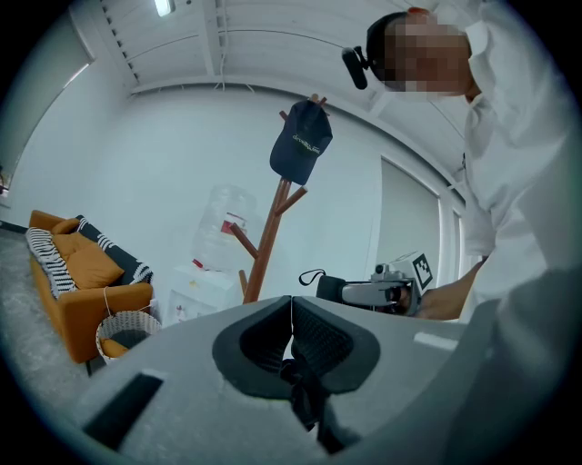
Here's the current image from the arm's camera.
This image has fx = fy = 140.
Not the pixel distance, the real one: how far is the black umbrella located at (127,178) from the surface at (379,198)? no black umbrella in view
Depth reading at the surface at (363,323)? roughly 2.2 inches
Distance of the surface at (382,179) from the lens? roughly 50.8 inches
